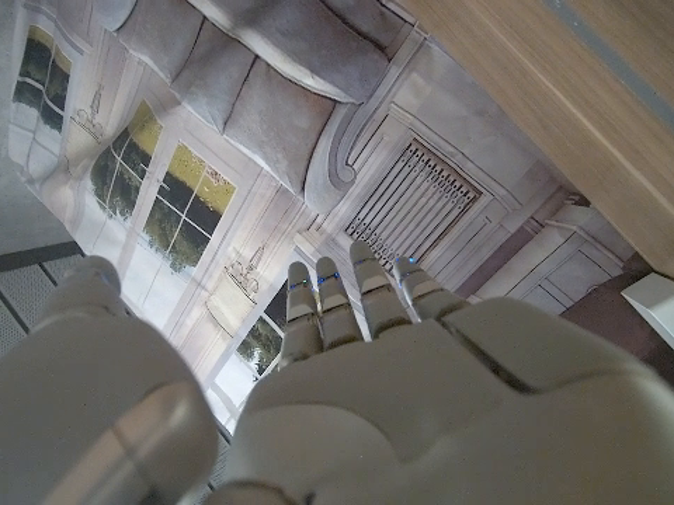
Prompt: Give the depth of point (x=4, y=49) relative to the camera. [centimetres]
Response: 77.9cm.

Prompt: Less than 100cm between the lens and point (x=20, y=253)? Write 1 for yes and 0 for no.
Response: 0

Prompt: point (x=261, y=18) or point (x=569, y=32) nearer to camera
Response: Point (x=569, y=32).

